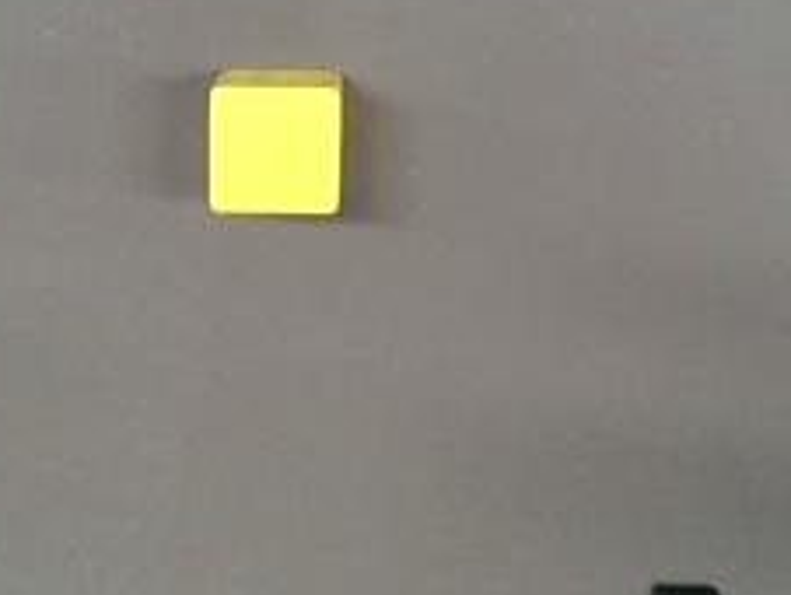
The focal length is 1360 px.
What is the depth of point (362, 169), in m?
0.57
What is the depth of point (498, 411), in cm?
58.1
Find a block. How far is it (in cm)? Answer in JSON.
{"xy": [271, 148], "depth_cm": 51.4}
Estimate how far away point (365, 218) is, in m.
0.57
